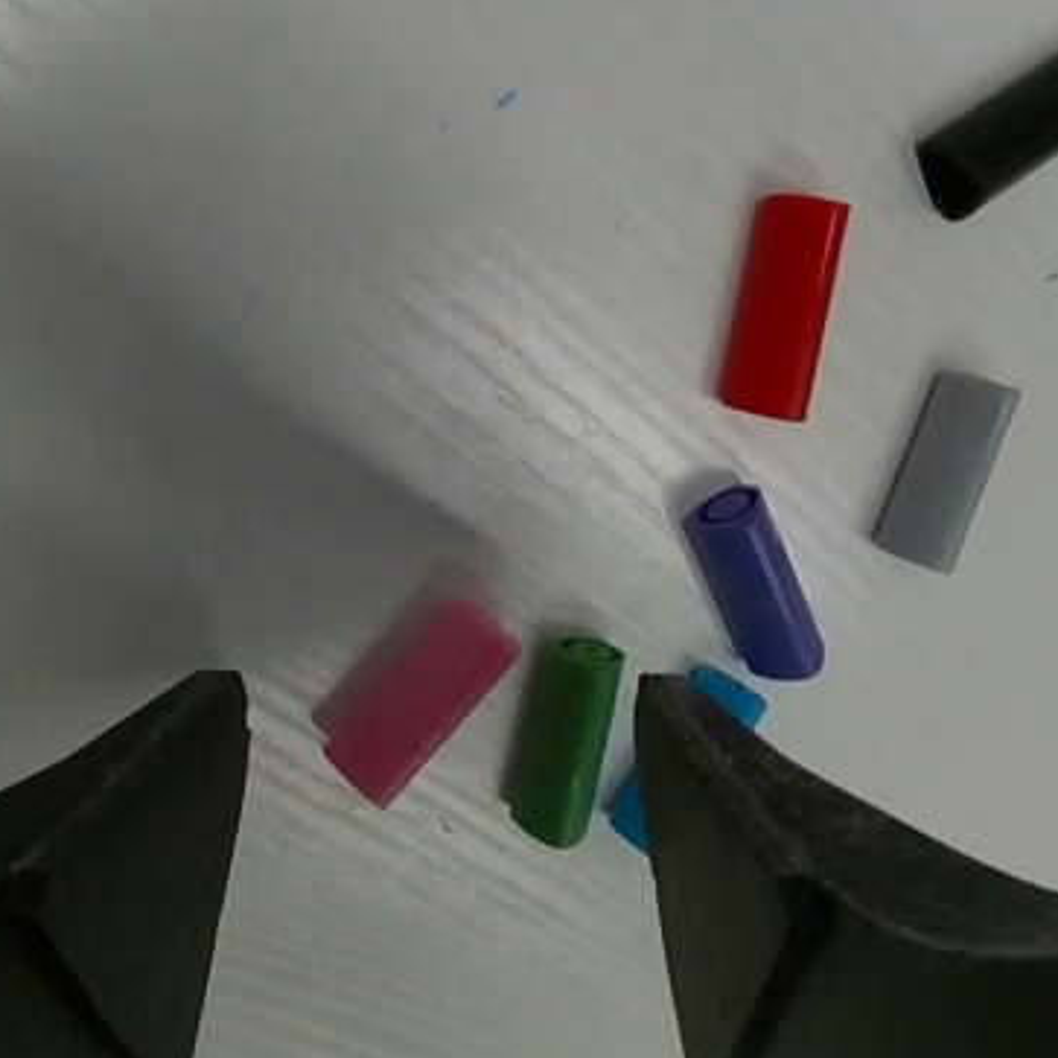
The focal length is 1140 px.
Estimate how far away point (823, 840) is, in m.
0.089
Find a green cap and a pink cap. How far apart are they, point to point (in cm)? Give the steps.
Green cap: at (569, 712), depth ≈ 16.9 cm
Pink cap: at (459, 654), depth ≈ 16.0 cm
Gap in the image plane ≈ 1.9 cm
Depth gap = 16.9 − 16.0 = 0.9 cm
Straight-line distance = √(gap in the image plane² + depth gap²) = √(1.9² + 0.9²) = 2.1 cm
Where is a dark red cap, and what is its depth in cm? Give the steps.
Location: (797, 246)
Edge pixels: (761, 412), (806, 195)
Apparent span = √((806 − 761)² + (412 − 195)²) = 222 px
Real span ≈ 3.0 cm
Distance from the camera = focal length × real span / apparent span = 1140 × 3.0 / 222 = 15.4 cm
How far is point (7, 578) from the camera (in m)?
0.143
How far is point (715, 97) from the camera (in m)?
0.150
